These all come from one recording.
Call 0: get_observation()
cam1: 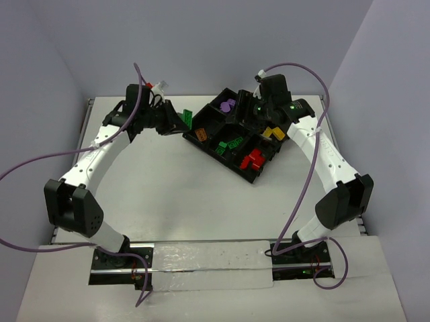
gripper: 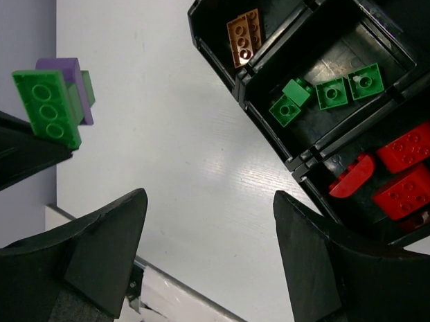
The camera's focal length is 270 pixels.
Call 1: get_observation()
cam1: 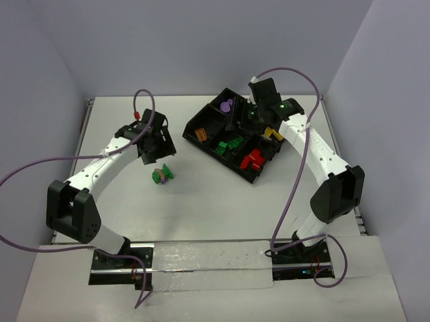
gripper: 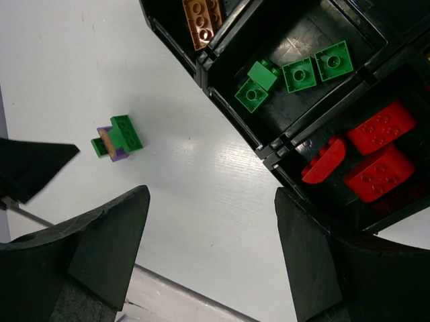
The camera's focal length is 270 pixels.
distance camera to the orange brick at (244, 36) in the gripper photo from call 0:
37.1 centimetres
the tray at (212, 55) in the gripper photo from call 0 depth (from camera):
38.1 centimetres
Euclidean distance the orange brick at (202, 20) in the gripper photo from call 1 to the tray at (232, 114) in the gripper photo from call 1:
12.4 centimetres
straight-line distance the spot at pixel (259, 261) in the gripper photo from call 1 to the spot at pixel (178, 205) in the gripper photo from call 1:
15.7 centimetres
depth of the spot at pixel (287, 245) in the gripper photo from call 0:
12.0 centimetres
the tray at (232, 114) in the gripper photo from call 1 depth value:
32.4 centimetres
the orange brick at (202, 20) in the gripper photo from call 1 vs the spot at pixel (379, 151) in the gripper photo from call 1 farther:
the orange brick at (202, 20) in the gripper photo from call 1
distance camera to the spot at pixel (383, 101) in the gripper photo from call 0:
24.4 centimetres
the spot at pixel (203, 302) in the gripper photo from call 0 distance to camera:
50.6 centimetres
